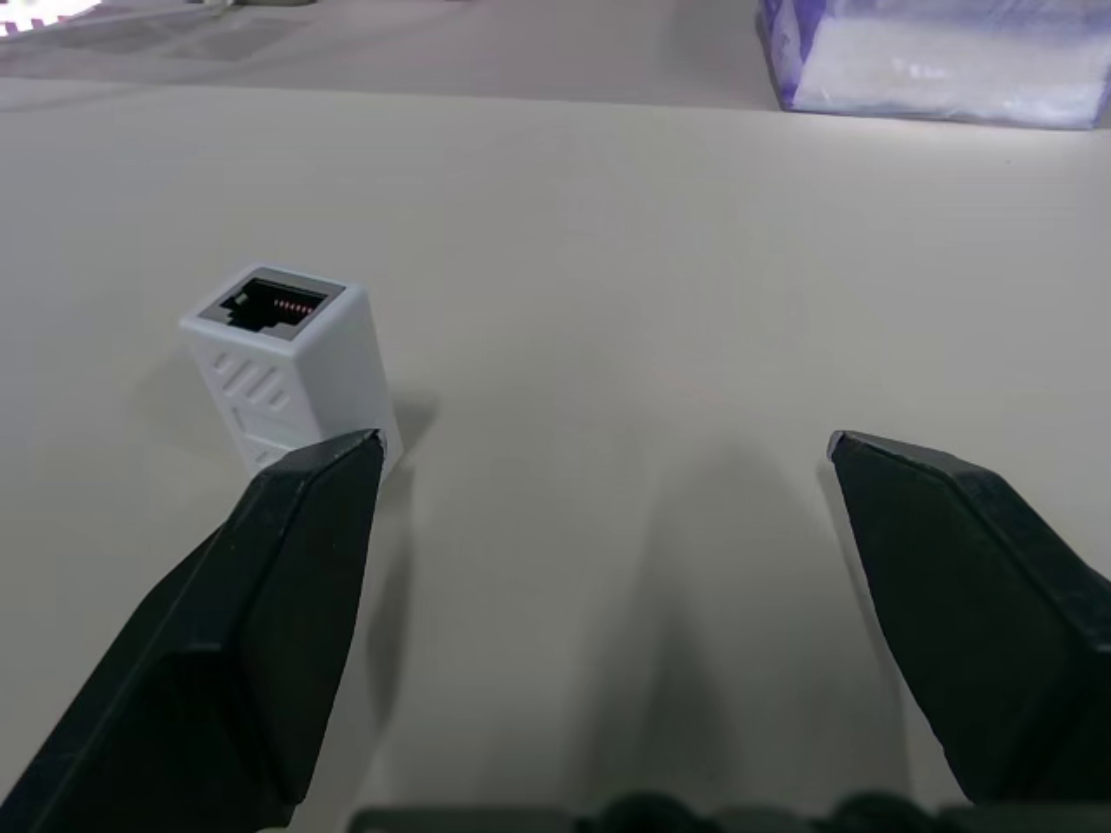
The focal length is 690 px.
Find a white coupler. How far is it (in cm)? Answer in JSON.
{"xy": [285, 363], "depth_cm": 8.9}
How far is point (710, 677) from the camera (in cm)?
8.9
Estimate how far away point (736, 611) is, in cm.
9.5
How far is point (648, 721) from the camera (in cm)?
8.7
